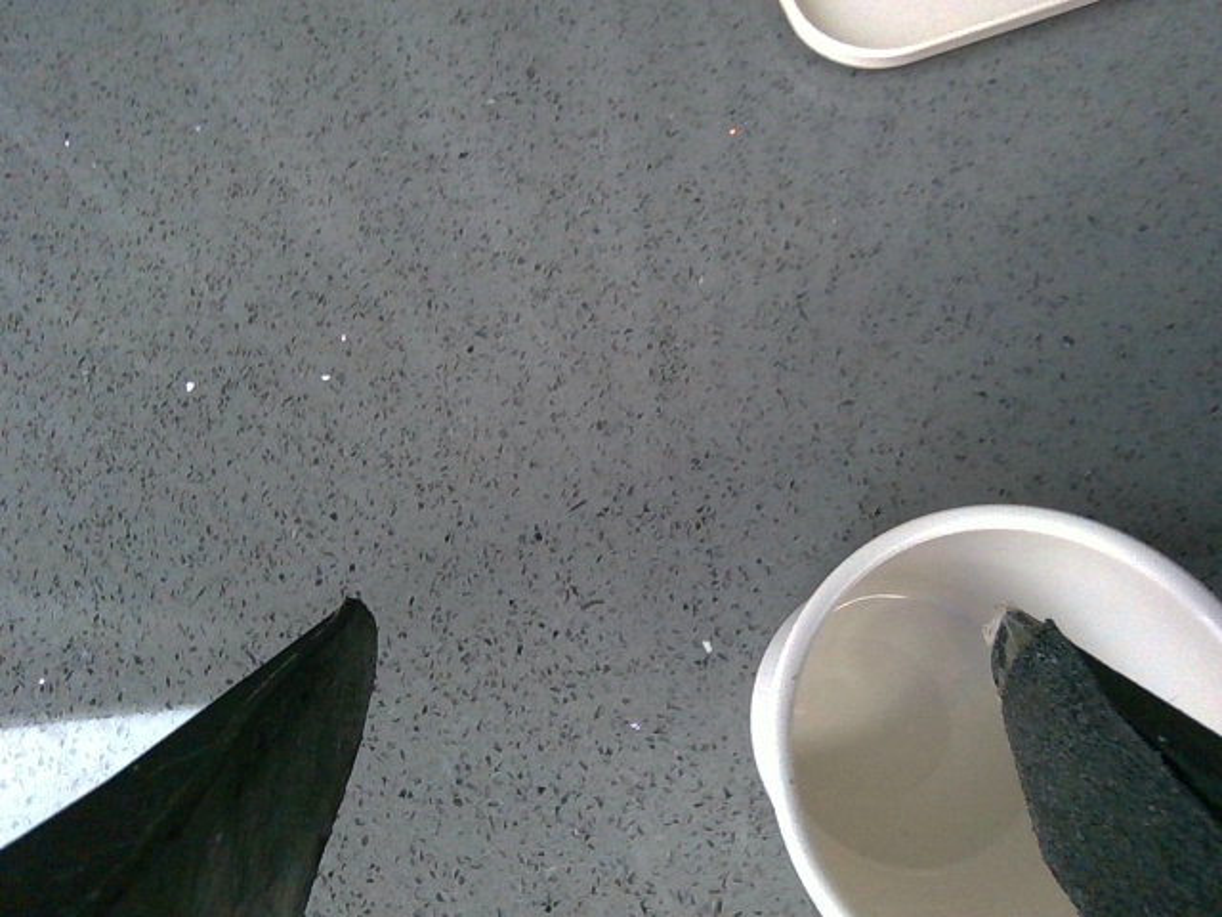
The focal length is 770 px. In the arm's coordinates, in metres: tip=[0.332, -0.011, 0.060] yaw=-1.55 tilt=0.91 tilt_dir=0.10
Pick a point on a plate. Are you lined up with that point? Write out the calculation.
Plate: at (915, 29)
Going straight down, the gripper lands at: (676, 714)
Offset right in the picture ≈ 0.096 m
Offset up in the picture ≈ 0.245 m
Picture right, in the arm's axes = (cos(yaw), sin(yaw)) = (cos(-1.55), sin(-1.55)) = (0.021, -1.000)
Picture up, in the arm's axes = (-sin(yaw), cos(yaw)) = (1.000, 0.021)
Move = offset right × picture right + offset up × picture up = 0.096 × (0.021, -1.000) + 0.245 × (1.000, 0.021) = (0.247, -0.091) m
New position = tip + move = (0.332, -0.011) + (0.247, -0.091) = (0.579, -0.102) m
Length of the move = √(0.247² + (-0.091)²) = 0.263 m
Lined up (within 0.02 m)? 0.263 ≥ 0.02, so no
